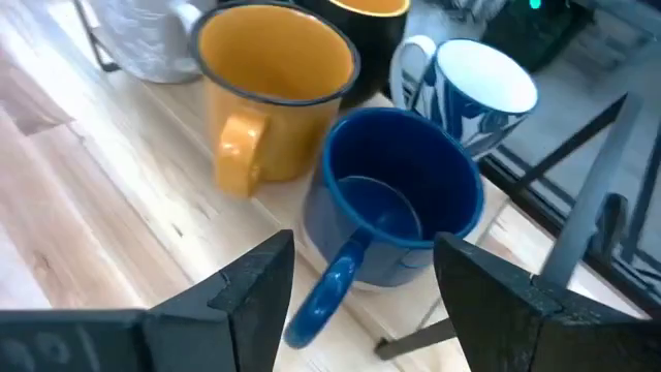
Is the blue mug located at (403, 196) right of the gripper or left of it?
right
How far does the hand have to reach forward to get level with the blue mug located at (403, 196)?
approximately 160 mm
